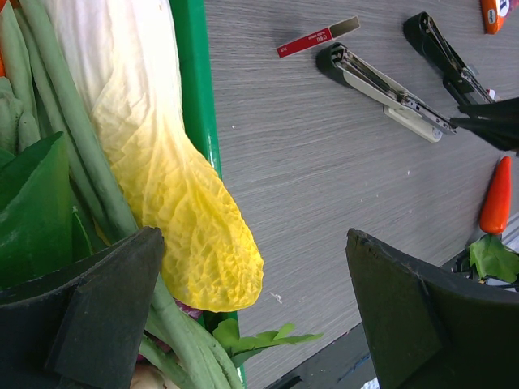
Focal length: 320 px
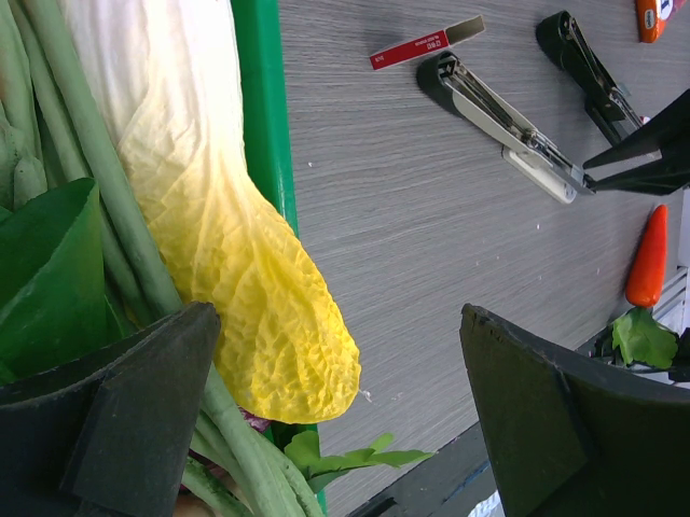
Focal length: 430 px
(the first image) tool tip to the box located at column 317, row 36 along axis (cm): 19.4
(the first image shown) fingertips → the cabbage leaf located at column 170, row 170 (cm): 5.7
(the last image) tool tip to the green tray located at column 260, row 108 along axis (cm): 9.6
